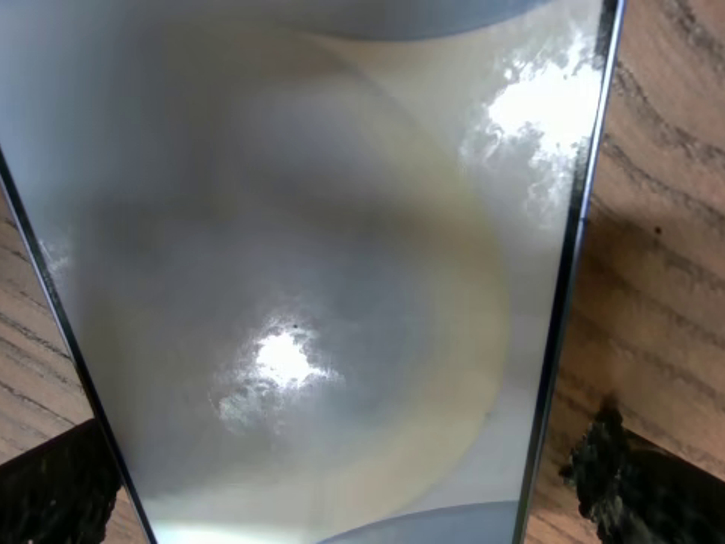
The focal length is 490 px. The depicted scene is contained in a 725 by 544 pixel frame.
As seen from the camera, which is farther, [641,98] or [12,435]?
[12,435]

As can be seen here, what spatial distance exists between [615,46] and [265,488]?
0.089m

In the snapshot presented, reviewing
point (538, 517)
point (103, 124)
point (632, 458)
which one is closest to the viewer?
point (103, 124)

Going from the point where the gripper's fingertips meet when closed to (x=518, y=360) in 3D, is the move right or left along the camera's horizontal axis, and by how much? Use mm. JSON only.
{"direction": "right", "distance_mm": 26}

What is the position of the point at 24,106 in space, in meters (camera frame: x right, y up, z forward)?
(-0.042, 0.021, 0.060)

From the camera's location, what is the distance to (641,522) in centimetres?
8.1

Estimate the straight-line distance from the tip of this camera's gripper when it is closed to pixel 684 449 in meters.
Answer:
0.065

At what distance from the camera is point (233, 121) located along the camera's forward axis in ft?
0.201

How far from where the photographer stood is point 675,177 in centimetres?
7.0

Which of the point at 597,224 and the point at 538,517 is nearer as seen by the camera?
the point at 597,224

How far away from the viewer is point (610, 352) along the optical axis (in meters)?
0.085

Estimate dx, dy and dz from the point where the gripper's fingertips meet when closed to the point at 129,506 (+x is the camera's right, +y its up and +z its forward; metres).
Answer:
(-0.049, -0.017, 0.011)

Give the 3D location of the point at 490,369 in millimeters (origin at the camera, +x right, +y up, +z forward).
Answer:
(20, -16, 79)

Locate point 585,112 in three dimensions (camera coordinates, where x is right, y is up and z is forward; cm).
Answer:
(2.8, 2.0, 6.2)

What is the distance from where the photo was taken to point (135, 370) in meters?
0.080

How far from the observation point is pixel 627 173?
70 mm

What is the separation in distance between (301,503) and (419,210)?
6.1 cm

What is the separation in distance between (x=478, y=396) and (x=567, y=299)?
0.070ft

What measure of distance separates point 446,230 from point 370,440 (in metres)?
0.040

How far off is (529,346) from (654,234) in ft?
0.083

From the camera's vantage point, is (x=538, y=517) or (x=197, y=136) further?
(x=538, y=517)

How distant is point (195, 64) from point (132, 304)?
0.037 m

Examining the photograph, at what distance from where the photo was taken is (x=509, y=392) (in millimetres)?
81

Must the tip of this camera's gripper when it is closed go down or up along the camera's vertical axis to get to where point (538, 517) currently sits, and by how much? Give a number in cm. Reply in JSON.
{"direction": "down", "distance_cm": 1.9}

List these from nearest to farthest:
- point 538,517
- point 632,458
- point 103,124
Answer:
point 103,124 < point 632,458 < point 538,517

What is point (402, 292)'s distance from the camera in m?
0.073

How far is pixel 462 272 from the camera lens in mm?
71
